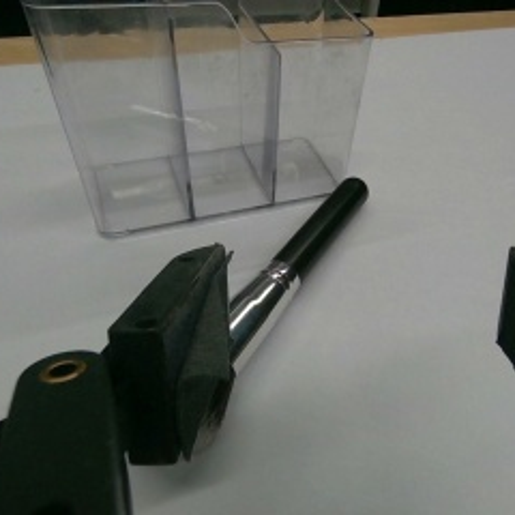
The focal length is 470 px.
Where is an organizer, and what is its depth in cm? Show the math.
Location: (207, 89)
Endpoints: (61, 118), (355, 118)
Size in pixels = 355 - 61 = 294 px
Physical size: about 12.3 cm
Distance = focal length * physical size / size in pixels = 470 * 12.3 / 294 = 19.7 cm
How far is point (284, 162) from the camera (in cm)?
22.3
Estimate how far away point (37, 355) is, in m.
0.166
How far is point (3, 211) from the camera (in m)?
0.216
